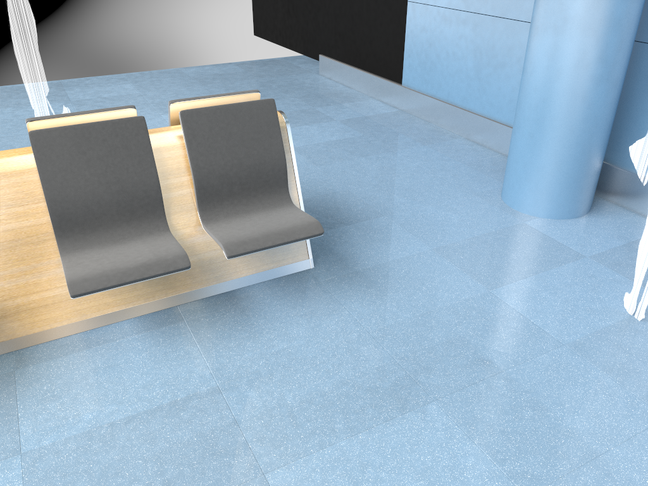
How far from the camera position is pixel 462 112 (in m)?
5.01

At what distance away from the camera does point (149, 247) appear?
99.7 inches

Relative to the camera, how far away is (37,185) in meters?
2.48

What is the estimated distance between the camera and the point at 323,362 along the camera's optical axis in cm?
244

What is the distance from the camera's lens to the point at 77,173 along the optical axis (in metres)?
2.48

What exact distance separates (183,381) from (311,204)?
1781mm

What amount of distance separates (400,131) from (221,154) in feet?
9.17

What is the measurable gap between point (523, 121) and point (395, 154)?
4.34 ft

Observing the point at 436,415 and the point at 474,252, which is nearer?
the point at 436,415

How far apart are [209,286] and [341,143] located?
243cm

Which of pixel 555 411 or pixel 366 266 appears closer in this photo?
pixel 555 411

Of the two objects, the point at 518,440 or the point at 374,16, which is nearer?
the point at 518,440

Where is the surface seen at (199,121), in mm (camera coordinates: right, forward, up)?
(-601, 2697, 582)

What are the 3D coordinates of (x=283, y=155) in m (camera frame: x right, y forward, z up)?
(-0.21, 2.90, 0.45)

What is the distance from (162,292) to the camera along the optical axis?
2.77m

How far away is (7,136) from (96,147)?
3205mm

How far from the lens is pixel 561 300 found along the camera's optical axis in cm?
286

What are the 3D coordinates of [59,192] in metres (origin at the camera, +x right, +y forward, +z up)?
(-1.16, 2.45, 0.22)

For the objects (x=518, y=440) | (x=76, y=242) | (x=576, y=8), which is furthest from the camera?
(x=576, y=8)

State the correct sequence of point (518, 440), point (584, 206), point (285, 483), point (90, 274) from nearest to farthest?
point (285, 483) → point (518, 440) → point (90, 274) → point (584, 206)

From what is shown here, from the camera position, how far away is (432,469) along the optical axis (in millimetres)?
1965

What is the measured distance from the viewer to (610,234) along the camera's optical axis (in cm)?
347

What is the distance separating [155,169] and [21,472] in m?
1.35
